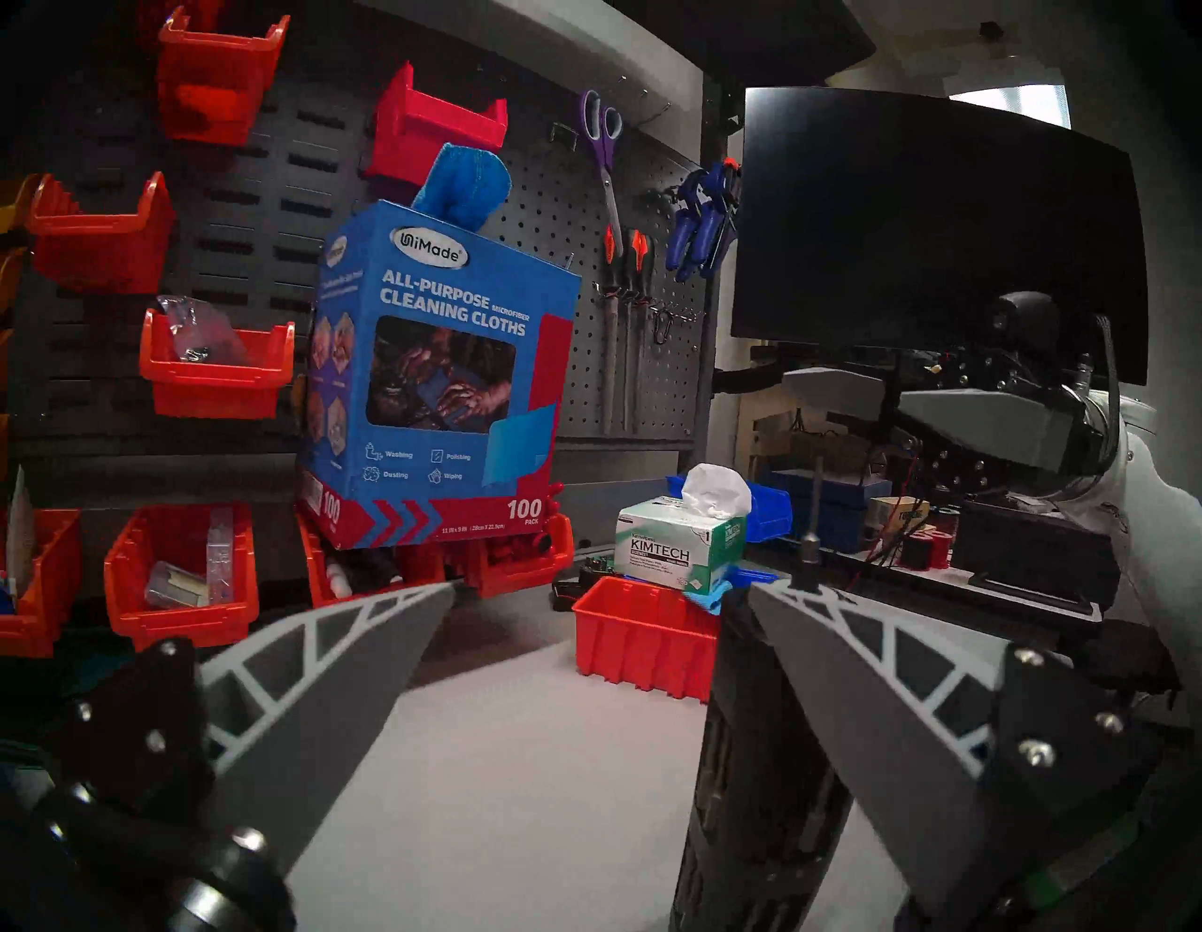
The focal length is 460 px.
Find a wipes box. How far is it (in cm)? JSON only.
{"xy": [440, 344], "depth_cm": 31.9}
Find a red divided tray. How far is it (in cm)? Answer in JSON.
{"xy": [640, 635], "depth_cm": 42.1}
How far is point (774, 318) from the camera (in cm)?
59.5
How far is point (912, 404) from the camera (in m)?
0.16
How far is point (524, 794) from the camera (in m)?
0.30
